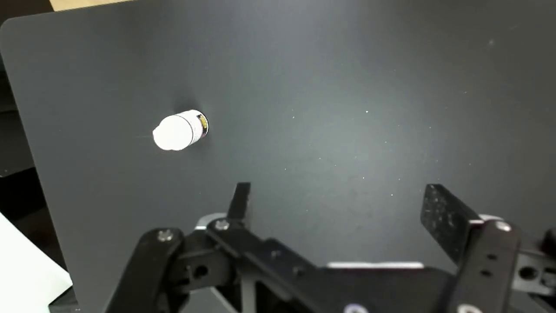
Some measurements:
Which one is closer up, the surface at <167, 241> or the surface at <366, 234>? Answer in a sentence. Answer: From the camera's viewpoint, the closer of the surface at <167, 241> and the surface at <366, 234> is the surface at <167, 241>.
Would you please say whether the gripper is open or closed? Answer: The gripper is open.
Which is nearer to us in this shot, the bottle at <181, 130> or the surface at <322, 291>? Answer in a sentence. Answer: Measured from the camera, the closer of the bottle at <181, 130> and the surface at <322, 291> is the surface at <322, 291>.
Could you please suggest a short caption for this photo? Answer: Small bottle on a dark table
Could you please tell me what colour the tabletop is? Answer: The tabletop is dark grey.
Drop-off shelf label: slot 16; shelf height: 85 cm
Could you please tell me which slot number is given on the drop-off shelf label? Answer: The drop-off shelf label gives slot 16.
